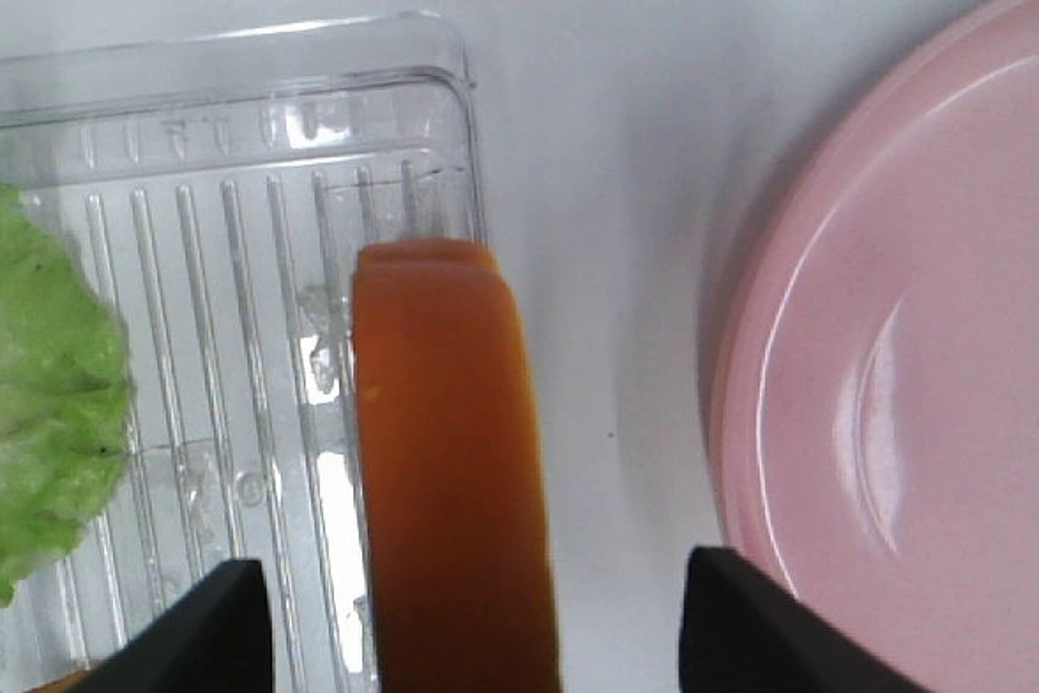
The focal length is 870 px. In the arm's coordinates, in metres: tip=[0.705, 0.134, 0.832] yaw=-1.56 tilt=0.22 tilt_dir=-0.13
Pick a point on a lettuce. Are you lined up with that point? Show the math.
Lettuce: at (20, 389)
Spot straight below the gripper: (469, 615)
Offset right in the image ≈ -0.100 m
Offset up in the image ≈ 0.016 m
Image right, in the arm's axes = (cos(yaw), sin(yaw)) = (cos(-1.56), sin(-1.56)) = (0.011, -1.000)
Image up, in the arm's axes = (-sin(yaw), cos(yaw)) = (1.000, 0.011)
Move = offset right * image right + offset up * image up = -0.100 * (0.011, -1.000) + 0.016 * (1.000, 0.011) = (0.015, 0.100) m
Target = tip + move = (0.705, 0.134) + (0.015, 0.100) = (0.720, 0.234) m
Length of the move = sqrt(0.015^2 + 0.100^2) = 0.101 m
Lined up (within 0.02 m)? 0.101 >= 0.02, so no
